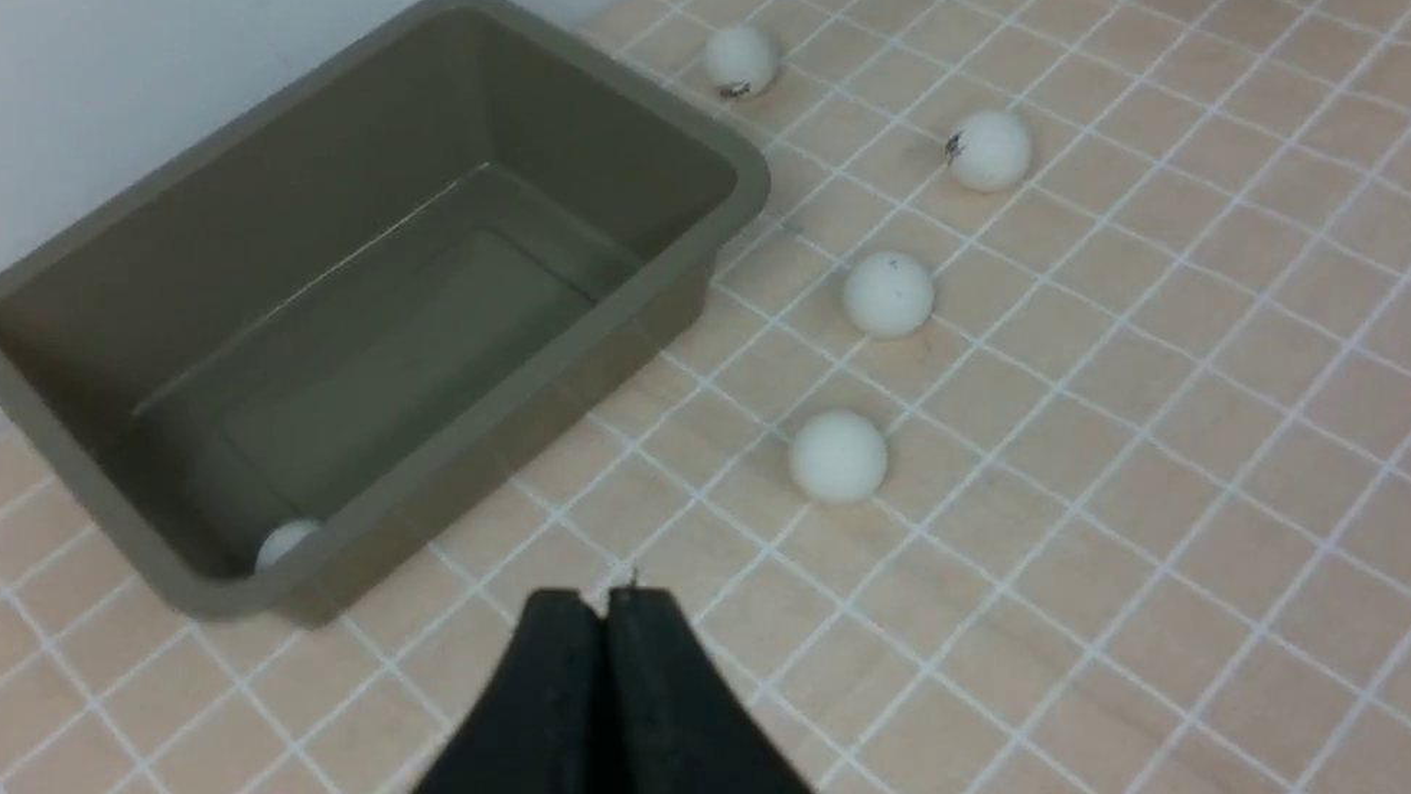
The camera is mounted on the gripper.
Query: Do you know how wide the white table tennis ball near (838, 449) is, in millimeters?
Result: 40
